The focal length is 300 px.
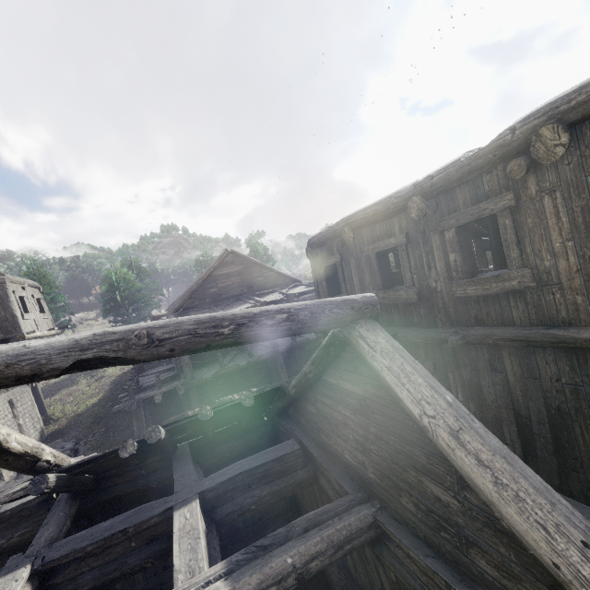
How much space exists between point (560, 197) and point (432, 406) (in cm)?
324

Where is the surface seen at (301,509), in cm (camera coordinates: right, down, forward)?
(19, 585, 805)

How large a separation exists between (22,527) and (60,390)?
22.5 m

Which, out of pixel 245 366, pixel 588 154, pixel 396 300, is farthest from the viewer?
pixel 245 366

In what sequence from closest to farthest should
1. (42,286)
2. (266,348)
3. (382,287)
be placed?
(382,287) < (266,348) < (42,286)

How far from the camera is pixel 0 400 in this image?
14.3 metres

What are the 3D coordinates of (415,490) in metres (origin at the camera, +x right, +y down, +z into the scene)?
(1.38, 2.24, 3.37)

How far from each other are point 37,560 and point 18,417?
1552cm

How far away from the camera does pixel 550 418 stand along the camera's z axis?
441 centimetres

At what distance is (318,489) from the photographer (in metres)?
6.48

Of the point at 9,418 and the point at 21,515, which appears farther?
the point at 9,418

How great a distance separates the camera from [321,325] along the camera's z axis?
3908 mm

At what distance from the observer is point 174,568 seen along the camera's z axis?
372cm

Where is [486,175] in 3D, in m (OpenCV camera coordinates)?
(2.94, -1.84, 4.54)

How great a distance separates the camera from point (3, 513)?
5930mm

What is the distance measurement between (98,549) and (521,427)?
22.6 ft

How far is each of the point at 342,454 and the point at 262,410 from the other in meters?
3.49

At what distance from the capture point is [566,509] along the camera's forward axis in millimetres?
2131

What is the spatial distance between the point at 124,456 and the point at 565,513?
5751mm

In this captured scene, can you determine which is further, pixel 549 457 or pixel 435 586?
pixel 549 457

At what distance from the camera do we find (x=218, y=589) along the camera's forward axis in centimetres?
329

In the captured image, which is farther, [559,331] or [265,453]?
[265,453]

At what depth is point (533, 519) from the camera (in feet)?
6.95
